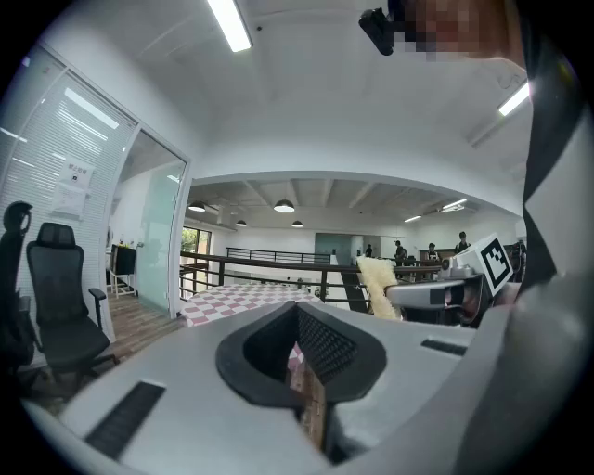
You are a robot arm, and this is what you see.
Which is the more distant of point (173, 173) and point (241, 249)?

Point (241, 249).

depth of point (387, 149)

1.59 metres.

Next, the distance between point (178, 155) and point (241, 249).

6.44 metres.

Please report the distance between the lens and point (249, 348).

0.06 metres.

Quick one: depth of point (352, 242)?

6.86 metres.

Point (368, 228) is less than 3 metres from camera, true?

No.

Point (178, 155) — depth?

1.50 metres.

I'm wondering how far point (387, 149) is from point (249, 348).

2.39 metres.

